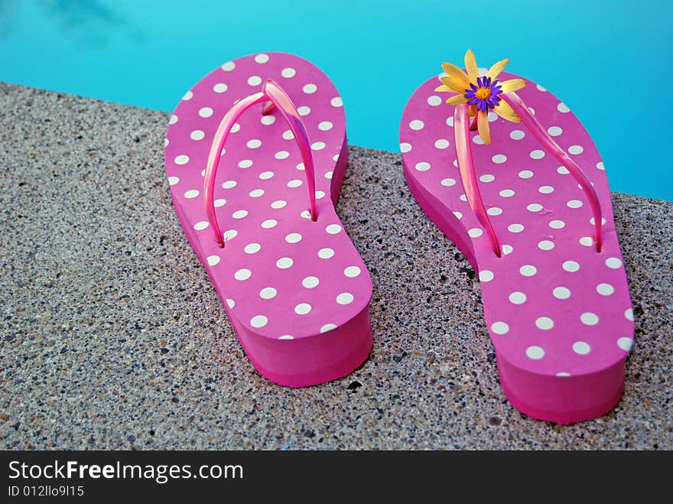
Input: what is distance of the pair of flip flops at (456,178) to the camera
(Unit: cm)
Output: 68.8
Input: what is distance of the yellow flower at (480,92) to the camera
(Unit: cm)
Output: 63.6
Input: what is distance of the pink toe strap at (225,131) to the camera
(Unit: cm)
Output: 64.3
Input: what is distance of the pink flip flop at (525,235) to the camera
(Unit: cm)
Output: 64.0
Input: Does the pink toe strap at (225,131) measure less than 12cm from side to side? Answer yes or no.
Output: yes
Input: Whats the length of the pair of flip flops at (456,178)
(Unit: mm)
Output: 254
